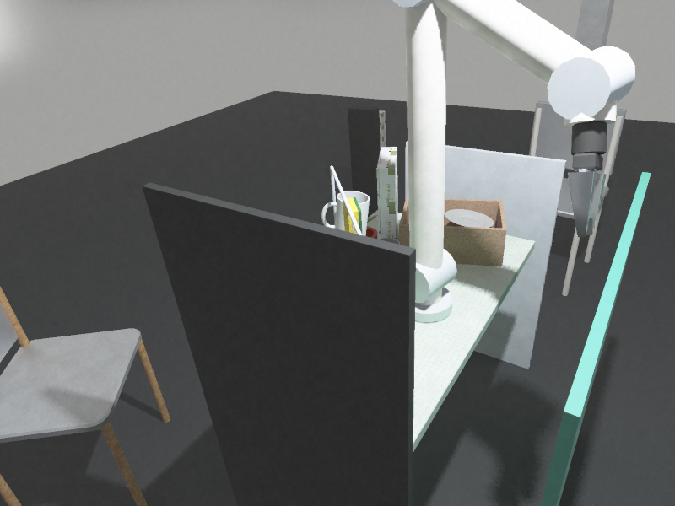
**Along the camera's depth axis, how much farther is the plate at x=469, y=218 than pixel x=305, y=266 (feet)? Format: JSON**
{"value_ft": 2.3}

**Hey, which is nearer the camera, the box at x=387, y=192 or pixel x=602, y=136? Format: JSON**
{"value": "pixel x=602, y=136"}

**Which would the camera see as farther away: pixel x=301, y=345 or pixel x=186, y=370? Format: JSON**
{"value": "pixel x=186, y=370"}

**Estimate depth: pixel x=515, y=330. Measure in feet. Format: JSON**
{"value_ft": 6.5}

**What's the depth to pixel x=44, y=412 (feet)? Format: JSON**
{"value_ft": 4.7}

